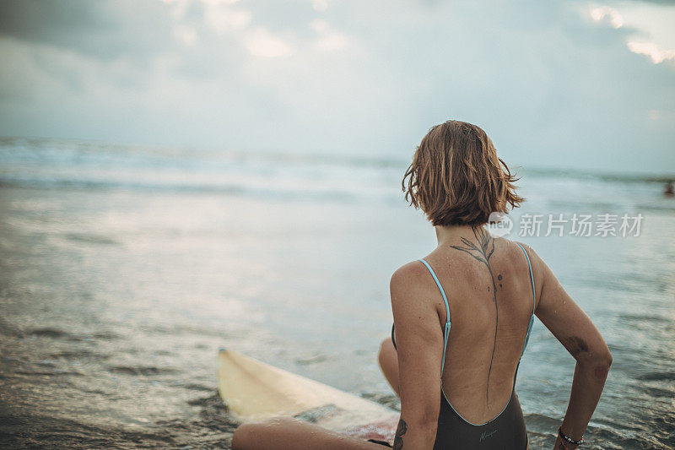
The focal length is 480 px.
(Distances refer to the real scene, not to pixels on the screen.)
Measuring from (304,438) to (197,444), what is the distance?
92 cm

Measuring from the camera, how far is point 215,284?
17.6 feet

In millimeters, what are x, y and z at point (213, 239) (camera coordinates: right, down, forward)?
(-2030, 234, 7781)

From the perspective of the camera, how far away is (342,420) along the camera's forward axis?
251cm

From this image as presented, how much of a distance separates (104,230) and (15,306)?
12.9 feet

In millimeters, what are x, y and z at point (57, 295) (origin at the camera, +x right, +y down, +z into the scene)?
(-2688, 673, 4586)

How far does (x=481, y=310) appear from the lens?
1.48 metres

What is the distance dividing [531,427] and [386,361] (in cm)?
88

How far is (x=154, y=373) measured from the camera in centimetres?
310

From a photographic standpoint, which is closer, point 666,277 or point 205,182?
point 666,277

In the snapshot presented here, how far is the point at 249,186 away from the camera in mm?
16406

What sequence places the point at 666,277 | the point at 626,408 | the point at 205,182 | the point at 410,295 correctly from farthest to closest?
the point at 205,182 → the point at 666,277 → the point at 626,408 → the point at 410,295

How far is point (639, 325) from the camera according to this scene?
4.17 meters

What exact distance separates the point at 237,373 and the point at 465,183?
2096 mm

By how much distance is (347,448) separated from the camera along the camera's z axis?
160 cm

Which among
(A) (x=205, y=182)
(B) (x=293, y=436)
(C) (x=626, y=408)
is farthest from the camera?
(A) (x=205, y=182)

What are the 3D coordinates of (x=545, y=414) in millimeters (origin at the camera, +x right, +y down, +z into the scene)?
(1165, 1059, 2674)

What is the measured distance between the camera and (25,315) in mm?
4004

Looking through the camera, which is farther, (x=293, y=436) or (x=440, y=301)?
(x=293, y=436)

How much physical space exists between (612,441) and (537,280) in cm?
137

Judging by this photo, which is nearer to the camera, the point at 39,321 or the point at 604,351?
the point at 604,351

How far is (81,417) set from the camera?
8.29 ft

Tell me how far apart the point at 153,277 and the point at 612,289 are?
17.2ft
